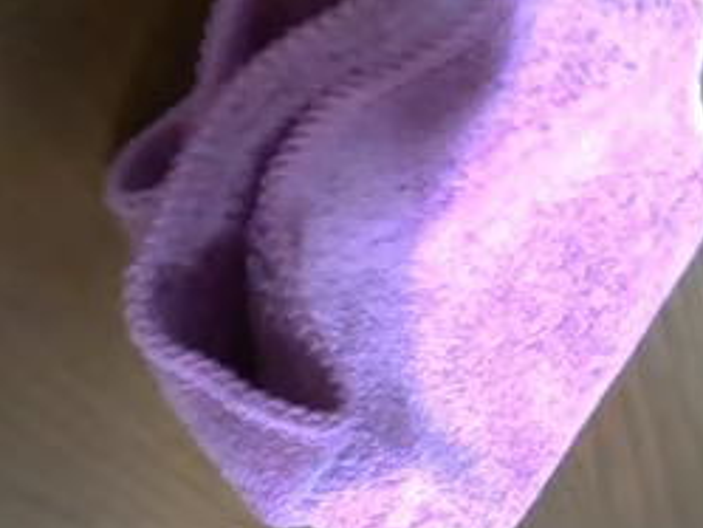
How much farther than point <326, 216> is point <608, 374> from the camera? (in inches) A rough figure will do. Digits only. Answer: 3
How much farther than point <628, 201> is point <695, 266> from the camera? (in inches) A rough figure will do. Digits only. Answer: 5
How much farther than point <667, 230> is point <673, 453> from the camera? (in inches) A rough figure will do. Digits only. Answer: 7
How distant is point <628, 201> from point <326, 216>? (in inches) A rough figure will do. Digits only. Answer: 4
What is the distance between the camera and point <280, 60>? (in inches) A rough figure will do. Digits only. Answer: 5
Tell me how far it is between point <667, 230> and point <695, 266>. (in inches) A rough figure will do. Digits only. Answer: 5
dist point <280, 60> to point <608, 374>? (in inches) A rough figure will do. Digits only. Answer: 5
